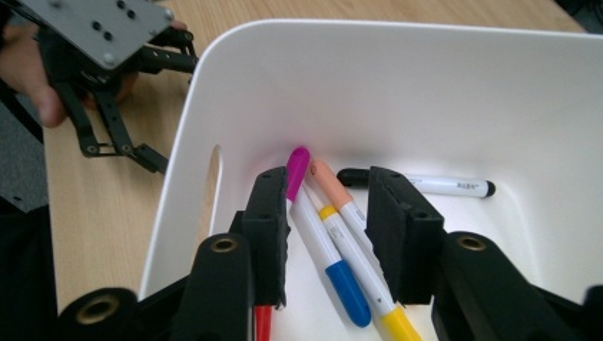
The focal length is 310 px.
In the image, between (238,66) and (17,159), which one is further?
(17,159)

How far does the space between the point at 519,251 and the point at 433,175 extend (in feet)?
0.297

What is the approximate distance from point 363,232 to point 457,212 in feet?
0.299

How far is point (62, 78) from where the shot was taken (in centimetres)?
20.8

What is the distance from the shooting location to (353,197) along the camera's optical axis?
0.267 m

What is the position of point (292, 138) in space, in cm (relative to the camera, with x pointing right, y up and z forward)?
(-0.7, 2.6, 24.7)

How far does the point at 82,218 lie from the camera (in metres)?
0.257

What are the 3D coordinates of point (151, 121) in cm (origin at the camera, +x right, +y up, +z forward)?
(-14.4, 4.8, 29.9)

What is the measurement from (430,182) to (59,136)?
33.9cm

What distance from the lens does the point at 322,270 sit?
0.785 feet

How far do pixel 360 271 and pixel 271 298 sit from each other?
0.546ft

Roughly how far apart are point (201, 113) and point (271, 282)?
0.316 feet

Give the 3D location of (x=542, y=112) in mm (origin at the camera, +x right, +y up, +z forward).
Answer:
(160, 39, 205)

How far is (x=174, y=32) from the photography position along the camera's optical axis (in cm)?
26.0

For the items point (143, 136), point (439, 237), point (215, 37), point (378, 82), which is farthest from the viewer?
point (215, 37)

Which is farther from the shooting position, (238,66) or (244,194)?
(244,194)

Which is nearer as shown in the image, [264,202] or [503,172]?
[264,202]

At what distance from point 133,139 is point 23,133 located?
3.385 ft

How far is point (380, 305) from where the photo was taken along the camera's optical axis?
216 millimetres

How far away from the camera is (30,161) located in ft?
3.163

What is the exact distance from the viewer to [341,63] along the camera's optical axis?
0.177 m

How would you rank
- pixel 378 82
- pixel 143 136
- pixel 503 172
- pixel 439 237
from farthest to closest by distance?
pixel 143 136 > pixel 503 172 > pixel 378 82 > pixel 439 237

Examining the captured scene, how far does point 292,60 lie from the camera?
175 mm
